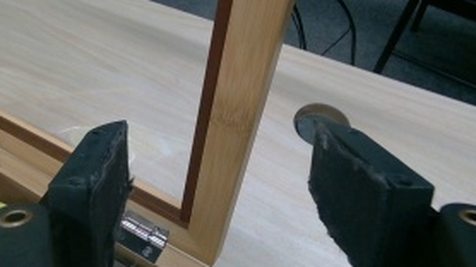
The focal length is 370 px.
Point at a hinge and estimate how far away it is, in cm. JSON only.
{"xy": [144, 231], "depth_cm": 20.7}
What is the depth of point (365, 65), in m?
1.227
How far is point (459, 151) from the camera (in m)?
0.313
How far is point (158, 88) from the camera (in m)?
0.180
